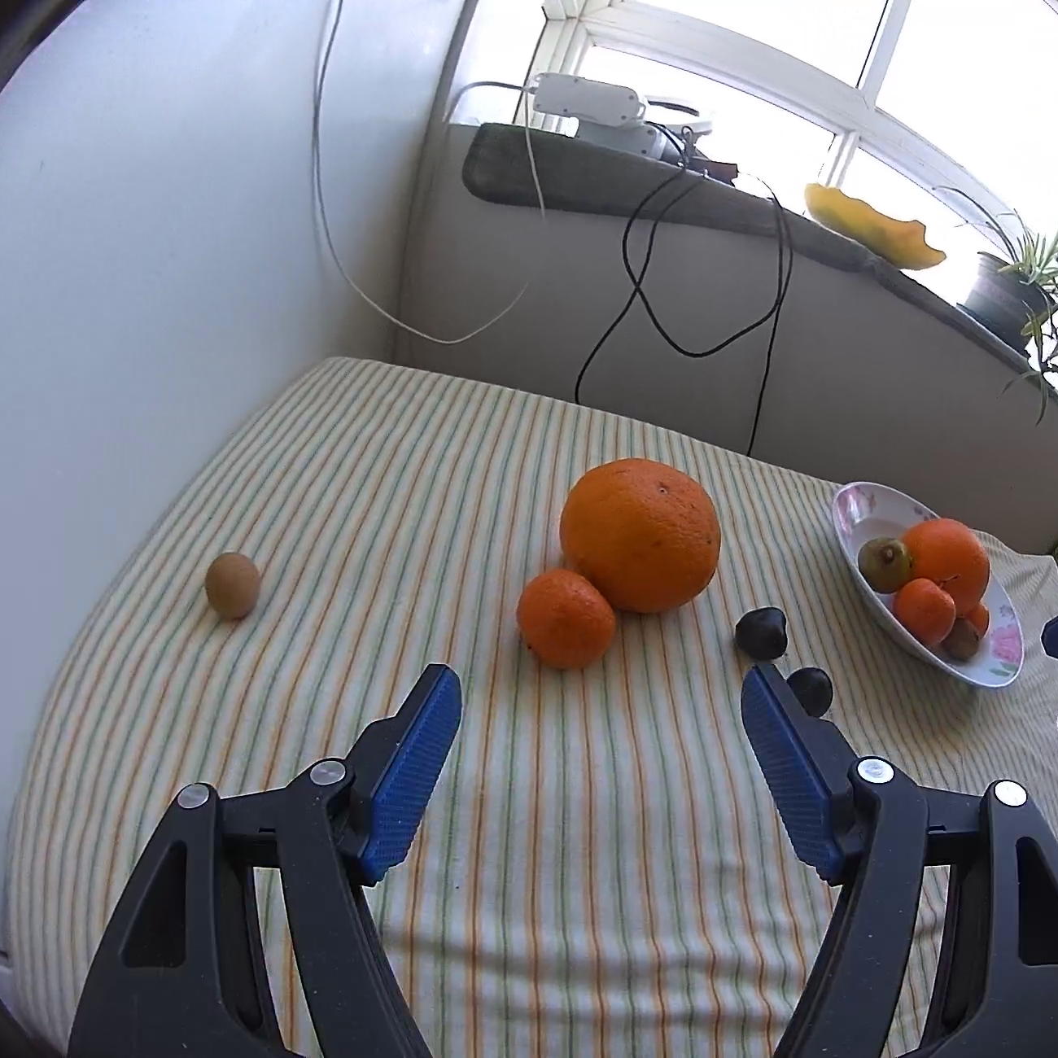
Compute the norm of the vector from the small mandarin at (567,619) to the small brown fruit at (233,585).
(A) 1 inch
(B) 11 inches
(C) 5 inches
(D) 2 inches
C
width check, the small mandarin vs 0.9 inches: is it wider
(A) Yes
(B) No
A
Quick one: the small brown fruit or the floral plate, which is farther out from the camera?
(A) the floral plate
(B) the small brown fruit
A
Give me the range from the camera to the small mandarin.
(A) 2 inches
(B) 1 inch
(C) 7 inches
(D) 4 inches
C
